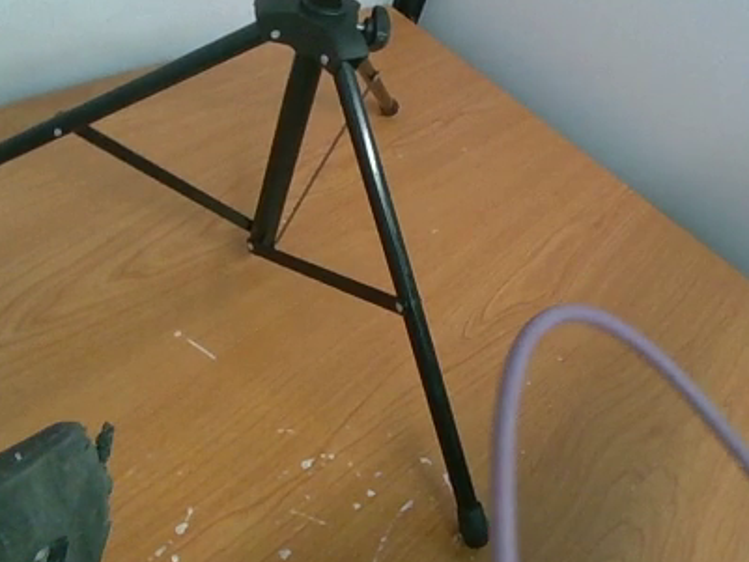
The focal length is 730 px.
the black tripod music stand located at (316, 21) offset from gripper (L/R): left 69 mm
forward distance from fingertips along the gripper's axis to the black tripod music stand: 323 mm
